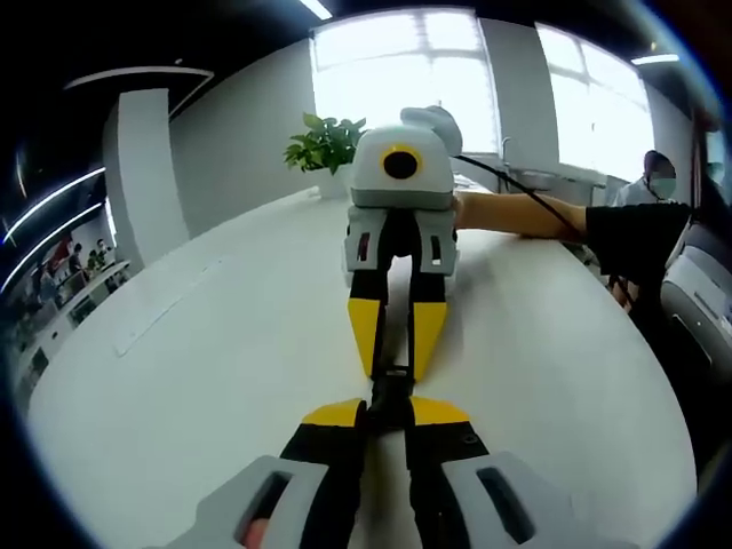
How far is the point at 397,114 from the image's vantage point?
181.3 cm

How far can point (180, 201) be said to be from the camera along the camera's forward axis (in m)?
2.066

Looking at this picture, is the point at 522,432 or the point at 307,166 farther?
the point at 307,166

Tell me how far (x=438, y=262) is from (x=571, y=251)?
0.895ft

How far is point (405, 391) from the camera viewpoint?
127mm

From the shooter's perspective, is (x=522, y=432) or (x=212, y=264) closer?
(x=522, y=432)

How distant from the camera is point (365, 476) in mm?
91

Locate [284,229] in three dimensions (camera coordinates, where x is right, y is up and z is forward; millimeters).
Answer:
(-215, 139, 523)

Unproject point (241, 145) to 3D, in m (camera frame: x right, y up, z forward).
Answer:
(-1.398, 1.481, 1.906)

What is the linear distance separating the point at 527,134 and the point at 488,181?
65.4 cm

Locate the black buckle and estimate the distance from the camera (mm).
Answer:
(392, 383), 133 mm

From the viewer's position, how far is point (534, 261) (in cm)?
25.7

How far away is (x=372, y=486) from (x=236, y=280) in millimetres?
315

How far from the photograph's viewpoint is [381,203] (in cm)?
16.6

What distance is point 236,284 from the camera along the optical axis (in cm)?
29.6

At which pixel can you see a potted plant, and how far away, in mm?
(325, 144), 753 mm

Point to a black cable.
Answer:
(534, 196)

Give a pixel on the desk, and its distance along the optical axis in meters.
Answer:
[206,376], 0.153 meters

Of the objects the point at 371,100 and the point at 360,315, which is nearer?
the point at 360,315

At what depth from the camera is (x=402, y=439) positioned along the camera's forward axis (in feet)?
0.354

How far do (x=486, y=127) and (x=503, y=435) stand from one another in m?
2.501
